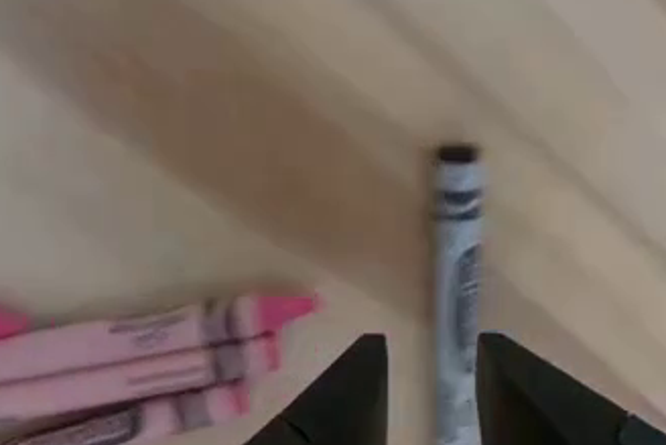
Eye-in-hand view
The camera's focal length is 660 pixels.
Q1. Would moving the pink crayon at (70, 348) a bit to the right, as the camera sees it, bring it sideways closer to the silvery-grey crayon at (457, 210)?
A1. yes

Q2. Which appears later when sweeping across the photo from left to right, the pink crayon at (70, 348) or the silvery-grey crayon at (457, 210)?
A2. the silvery-grey crayon

